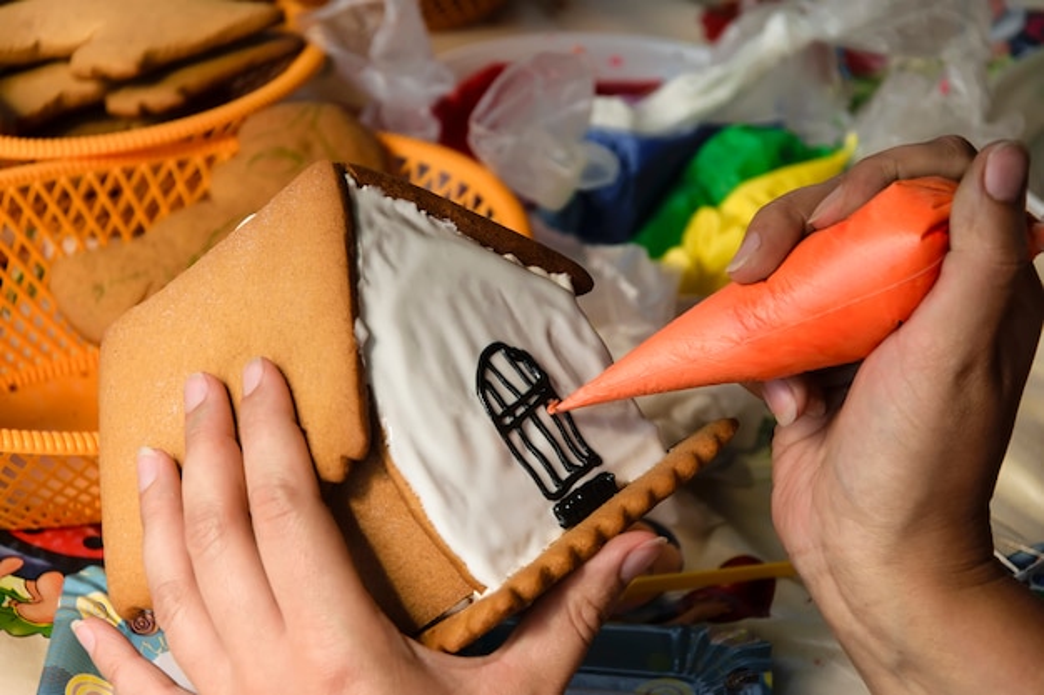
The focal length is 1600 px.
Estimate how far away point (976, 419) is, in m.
0.416
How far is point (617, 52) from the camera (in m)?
0.726
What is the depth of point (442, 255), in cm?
45.0
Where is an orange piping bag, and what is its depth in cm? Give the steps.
Pixel: (799, 304)
Edge pixels: (552, 410), (1039, 240)
Span in the image = sqrt((1039 - 552)^2 + (410 - 240)^2) = 516 px
Actual span: about 13.3 cm
Depth = focal length * actual span / span in the image = 1600 * 13.3 / 516 = 41.2 cm
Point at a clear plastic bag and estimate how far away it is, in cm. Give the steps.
Pixel: (541, 130)
Edge pixels: (521, 60), (564, 204)
Span in the image = sqrt((564 - 521)^2 + (204 - 60)^2) = 150 px
Actual span: about 6.1 cm
Depth = focal length * actual span / span in the image = 1600 * 6.1 / 150 = 65.1 cm
